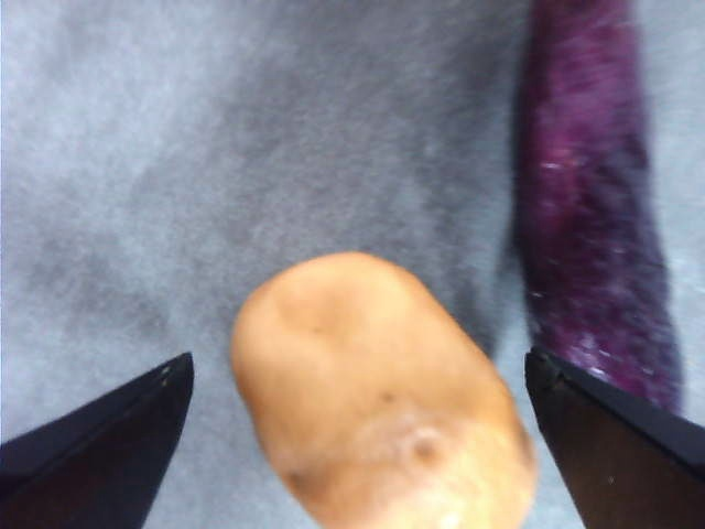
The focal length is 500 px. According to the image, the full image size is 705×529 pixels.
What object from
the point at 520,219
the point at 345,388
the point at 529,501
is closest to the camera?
the point at 345,388

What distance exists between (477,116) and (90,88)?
0.362ft

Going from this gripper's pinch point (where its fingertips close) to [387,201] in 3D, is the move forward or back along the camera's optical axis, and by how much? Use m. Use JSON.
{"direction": "forward", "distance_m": 0.023}

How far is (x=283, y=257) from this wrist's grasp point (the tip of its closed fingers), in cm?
4.1

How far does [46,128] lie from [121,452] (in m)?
0.082

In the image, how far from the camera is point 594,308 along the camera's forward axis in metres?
0.147

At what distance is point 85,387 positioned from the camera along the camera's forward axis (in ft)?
0.458

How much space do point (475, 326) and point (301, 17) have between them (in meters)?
0.112

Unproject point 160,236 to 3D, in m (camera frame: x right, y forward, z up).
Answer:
(-0.055, 0.138, 0.008)

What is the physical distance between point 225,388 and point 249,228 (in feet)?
0.161

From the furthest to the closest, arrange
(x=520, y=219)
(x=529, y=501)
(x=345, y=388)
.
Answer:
(x=520, y=219) > (x=529, y=501) > (x=345, y=388)

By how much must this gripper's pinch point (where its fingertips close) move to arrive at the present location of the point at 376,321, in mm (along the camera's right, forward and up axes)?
(3, -23, 15)

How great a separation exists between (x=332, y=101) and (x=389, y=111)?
0.059 feet

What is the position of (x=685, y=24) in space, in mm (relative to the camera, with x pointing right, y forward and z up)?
(115, 177, 86)

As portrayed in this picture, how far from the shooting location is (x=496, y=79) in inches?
6.28

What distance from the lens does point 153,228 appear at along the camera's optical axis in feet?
0.450

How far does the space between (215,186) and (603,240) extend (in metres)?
0.111

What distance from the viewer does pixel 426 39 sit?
5.93 inches

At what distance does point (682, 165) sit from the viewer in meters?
0.188

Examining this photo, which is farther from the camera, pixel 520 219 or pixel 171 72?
pixel 520 219

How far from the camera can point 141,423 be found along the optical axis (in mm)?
104

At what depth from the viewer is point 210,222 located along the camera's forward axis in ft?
0.464

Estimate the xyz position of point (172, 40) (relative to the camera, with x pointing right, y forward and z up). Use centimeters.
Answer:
(-4.9, 13.0, 5.8)

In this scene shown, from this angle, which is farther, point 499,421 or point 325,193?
point 325,193

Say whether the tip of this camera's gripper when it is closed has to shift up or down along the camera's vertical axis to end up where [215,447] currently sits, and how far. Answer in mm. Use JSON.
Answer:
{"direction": "down", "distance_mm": 29}

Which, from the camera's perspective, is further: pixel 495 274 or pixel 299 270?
pixel 495 274

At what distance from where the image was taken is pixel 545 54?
13.9 centimetres
